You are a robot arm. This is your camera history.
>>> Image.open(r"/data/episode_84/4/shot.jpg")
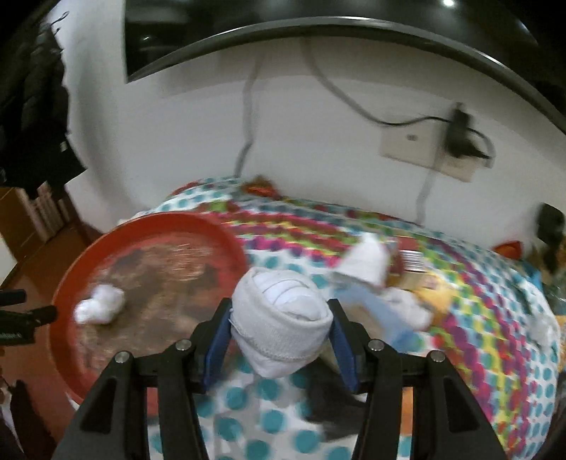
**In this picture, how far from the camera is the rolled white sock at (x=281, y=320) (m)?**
0.088 m.

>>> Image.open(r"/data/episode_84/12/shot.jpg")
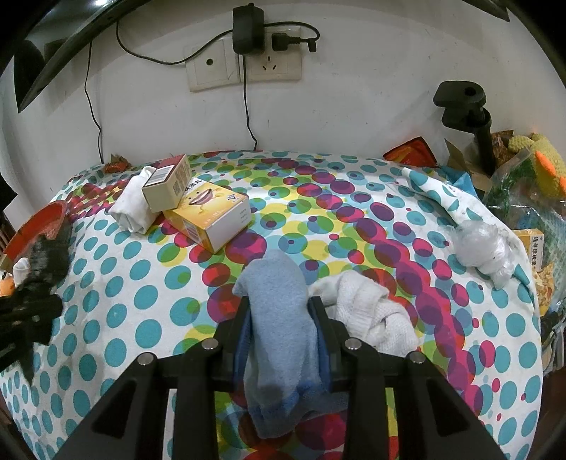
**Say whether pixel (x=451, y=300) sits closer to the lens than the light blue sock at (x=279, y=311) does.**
No

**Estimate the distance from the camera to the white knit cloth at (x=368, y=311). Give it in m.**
The camera is 0.099 m from the white knit cloth at (x=368, y=311).

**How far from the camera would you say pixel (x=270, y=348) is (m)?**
I'd say 0.086 m.

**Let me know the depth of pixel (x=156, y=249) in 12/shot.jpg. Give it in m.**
The camera is 0.190 m from pixel (x=156, y=249) in 12/shot.jpg.

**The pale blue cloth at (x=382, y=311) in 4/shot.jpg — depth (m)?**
0.180 m.

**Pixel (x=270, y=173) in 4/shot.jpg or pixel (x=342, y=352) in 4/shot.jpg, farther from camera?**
Pixel (x=270, y=173) in 4/shot.jpg is further away.

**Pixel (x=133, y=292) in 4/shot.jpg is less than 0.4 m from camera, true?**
Yes

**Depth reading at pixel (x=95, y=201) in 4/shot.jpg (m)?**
It's about 0.967 m away.

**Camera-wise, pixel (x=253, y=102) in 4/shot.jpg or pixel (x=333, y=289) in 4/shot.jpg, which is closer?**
Looks like pixel (x=333, y=289) in 4/shot.jpg.

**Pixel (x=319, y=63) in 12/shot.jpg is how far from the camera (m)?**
0.215 m from the camera.

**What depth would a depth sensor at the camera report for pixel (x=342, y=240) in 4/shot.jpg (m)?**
It's about 0.331 m away.

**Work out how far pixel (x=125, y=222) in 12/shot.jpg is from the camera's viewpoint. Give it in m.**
It's 0.193 m away.

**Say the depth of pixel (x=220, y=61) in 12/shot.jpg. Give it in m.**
The camera is 0.218 m from pixel (x=220, y=61) in 12/shot.jpg.

